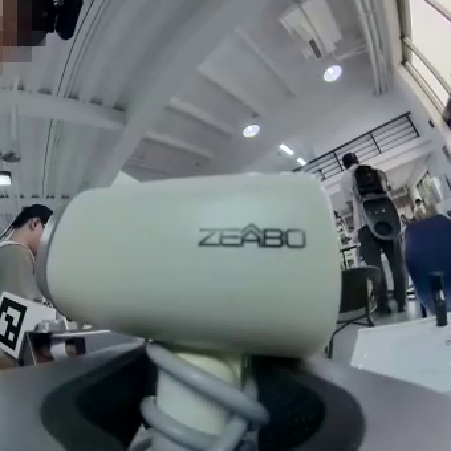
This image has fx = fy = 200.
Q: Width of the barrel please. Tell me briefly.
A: The width of the barrel is 6.8 centimetres.
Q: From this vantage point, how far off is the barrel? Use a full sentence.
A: From the look of it, the barrel is 6.3 centimetres from the camera.
